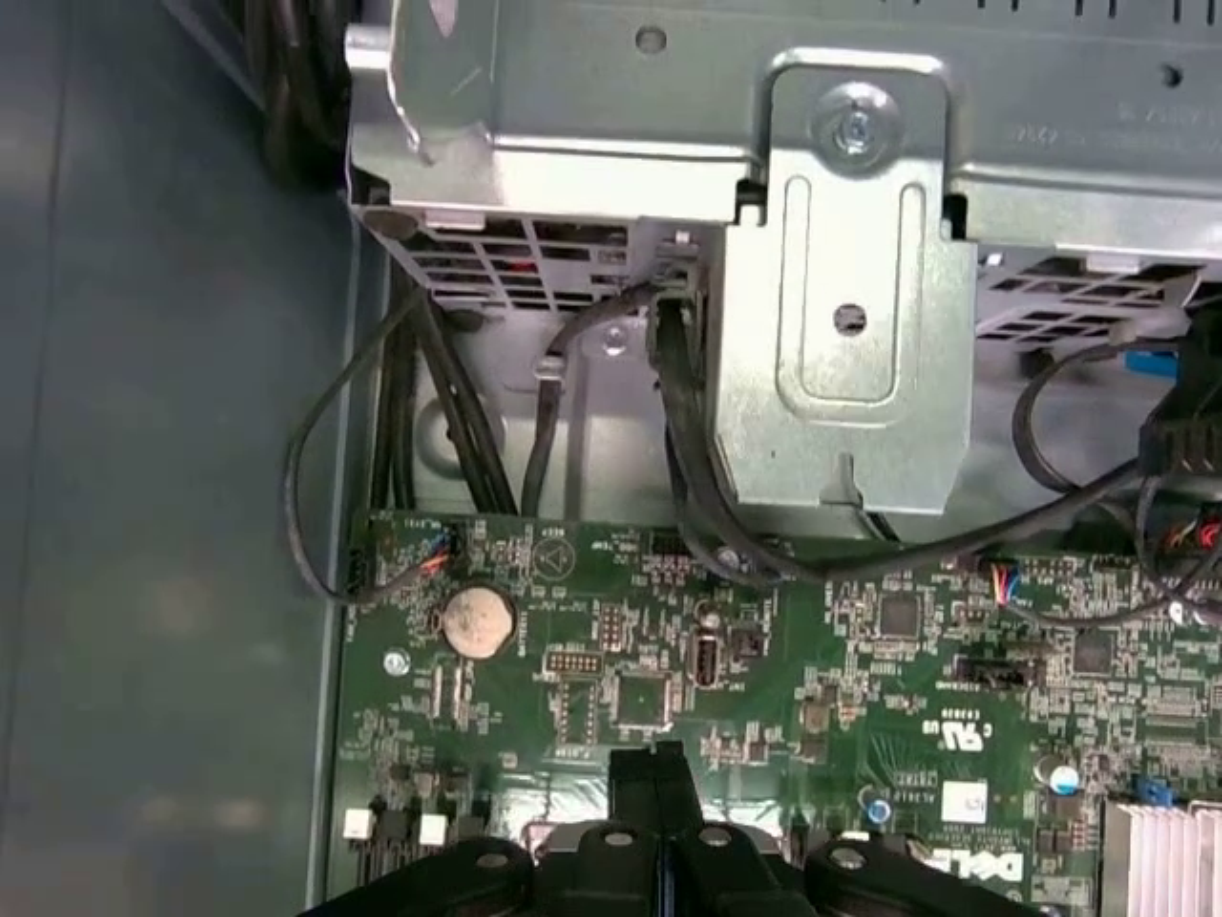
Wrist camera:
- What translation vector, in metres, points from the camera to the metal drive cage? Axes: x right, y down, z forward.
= (0.044, -0.041, 0.142)
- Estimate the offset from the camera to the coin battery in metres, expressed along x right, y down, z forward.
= (-0.038, 0.043, 0.216)
